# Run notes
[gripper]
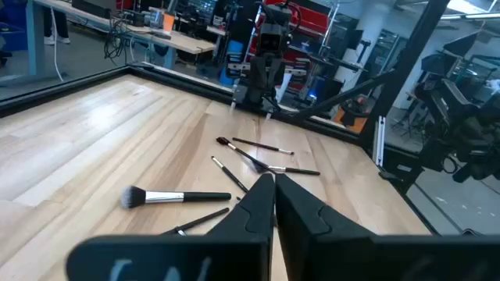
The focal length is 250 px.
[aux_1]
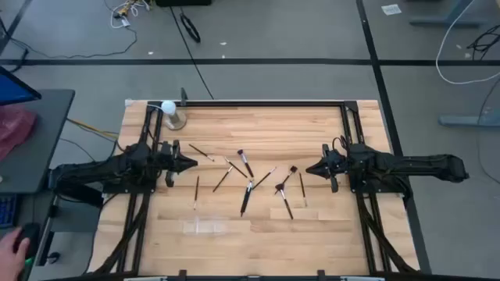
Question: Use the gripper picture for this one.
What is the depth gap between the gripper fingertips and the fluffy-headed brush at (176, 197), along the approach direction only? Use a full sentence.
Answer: The gripper's remaining advance to be level with the fluffy-headed brush at (176, 197) is 18.5 centimetres.

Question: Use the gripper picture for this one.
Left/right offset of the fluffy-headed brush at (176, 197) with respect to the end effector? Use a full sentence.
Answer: The side offset from the fingertips to the fluffy-headed brush at (176, 197) works out to 10.9 centimetres left.

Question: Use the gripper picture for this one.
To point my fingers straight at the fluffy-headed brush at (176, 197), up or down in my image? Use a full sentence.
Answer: Seen from the hand camera, aiming at the fluffy-headed brush at (176, 197) calls for a shift down.

